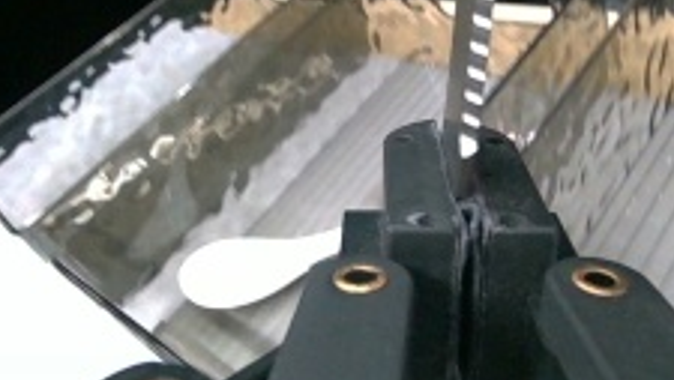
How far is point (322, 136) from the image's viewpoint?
0.416m

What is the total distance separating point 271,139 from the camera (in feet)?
1.343

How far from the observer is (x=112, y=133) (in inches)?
20.11

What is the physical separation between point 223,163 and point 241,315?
9.8cm

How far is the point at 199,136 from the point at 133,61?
162 millimetres

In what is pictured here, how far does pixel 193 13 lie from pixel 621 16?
14.28 inches

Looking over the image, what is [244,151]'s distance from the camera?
401 millimetres

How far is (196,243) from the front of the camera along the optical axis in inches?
15.63

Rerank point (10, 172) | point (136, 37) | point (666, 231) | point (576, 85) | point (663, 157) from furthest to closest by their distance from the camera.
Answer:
point (136, 37) > point (10, 172) > point (663, 157) > point (666, 231) > point (576, 85)

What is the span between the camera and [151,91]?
20.63 inches

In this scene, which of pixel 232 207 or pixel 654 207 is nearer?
pixel 654 207

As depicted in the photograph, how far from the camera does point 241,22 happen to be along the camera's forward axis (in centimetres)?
56.1

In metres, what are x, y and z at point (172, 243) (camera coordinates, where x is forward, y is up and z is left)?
(0.397, -0.031, 0.097)

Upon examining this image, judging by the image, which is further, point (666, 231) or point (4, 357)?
point (4, 357)

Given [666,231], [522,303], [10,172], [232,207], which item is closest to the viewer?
[522,303]

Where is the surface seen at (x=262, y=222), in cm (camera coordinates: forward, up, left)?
(38.9, -1.9, 4.3)

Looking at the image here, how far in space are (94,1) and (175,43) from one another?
0.638 metres

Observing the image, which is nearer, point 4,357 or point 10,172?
point 4,357

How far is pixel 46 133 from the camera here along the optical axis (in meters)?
0.479

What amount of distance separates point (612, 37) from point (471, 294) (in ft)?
0.726

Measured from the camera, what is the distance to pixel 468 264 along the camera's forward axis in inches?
3.14

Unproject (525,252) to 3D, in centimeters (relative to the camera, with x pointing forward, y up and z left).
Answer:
(7.5, -0.7, -2.2)

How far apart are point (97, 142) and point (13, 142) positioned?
5.9 cm
